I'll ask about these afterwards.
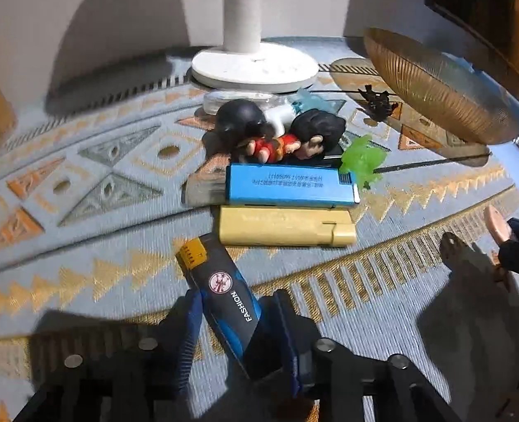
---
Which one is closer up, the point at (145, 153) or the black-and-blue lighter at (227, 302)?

the black-and-blue lighter at (227, 302)

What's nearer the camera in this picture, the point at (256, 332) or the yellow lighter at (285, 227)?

the point at (256, 332)

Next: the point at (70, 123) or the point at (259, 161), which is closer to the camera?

the point at (259, 161)

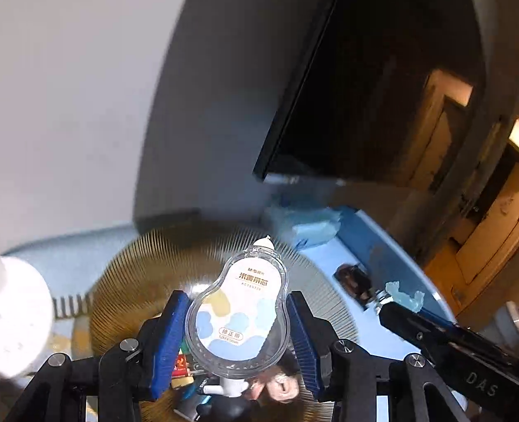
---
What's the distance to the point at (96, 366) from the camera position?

2.4 inches

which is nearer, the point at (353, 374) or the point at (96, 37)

the point at (353, 374)

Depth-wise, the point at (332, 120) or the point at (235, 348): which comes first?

the point at (235, 348)

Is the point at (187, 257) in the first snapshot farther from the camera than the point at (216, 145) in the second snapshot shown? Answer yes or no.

no

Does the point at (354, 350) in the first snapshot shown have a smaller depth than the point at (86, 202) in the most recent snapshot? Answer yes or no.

yes

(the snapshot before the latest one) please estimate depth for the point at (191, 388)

3.8 inches

